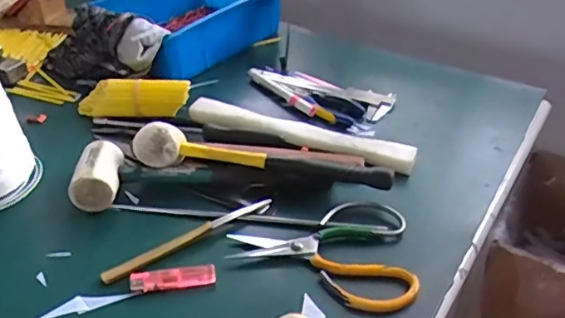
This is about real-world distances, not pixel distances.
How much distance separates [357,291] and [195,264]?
0.16 m

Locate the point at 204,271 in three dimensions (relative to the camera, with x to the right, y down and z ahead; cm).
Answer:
(-7.4, 10.7, 50.6)

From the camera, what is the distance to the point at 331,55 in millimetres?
990

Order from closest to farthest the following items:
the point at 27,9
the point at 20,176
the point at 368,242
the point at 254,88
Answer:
the point at 368,242
the point at 20,176
the point at 254,88
the point at 27,9

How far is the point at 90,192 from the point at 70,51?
1.203ft

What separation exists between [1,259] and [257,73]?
17.65 inches

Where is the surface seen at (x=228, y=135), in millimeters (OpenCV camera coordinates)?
(-69, -30, 687)

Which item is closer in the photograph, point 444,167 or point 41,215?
point 41,215

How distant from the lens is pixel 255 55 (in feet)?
3.09

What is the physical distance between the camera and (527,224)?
1.33 m

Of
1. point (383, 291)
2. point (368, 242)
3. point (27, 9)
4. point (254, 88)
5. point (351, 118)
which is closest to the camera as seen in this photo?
point (383, 291)

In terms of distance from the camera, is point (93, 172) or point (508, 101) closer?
point (93, 172)

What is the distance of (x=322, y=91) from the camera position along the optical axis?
2.572ft

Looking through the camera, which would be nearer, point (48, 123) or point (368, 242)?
point (368, 242)

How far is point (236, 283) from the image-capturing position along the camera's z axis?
0.50 metres

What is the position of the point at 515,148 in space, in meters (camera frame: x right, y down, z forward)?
(0.301, -0.013, 0.688)

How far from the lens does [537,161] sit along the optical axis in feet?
3.99

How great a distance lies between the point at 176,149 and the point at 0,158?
0.19m

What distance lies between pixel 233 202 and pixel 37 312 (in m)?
0.22

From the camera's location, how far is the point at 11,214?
578mm

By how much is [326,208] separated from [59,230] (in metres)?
0.29

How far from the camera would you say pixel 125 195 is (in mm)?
604

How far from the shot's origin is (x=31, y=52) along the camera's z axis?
0.93 metres
